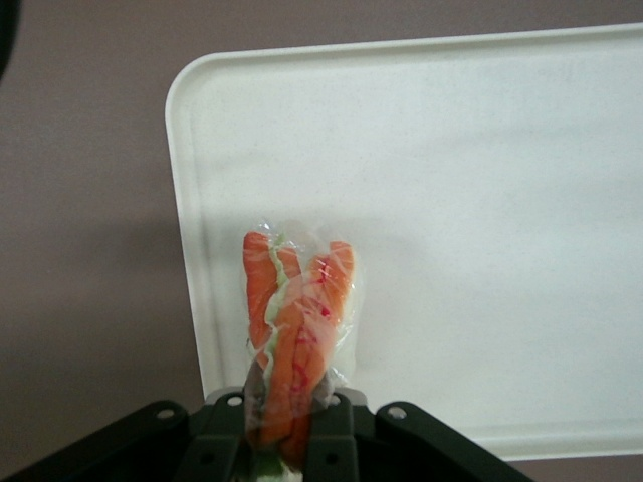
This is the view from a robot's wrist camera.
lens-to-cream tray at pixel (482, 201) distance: 9.4 in
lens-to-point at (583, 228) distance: 9.5 in
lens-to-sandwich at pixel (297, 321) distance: 5.6 in
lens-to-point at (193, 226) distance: 9.5 in
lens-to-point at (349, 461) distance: 3.4 in
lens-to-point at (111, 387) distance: 10.5 in
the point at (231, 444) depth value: 3.6 in
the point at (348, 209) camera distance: 9.5 in
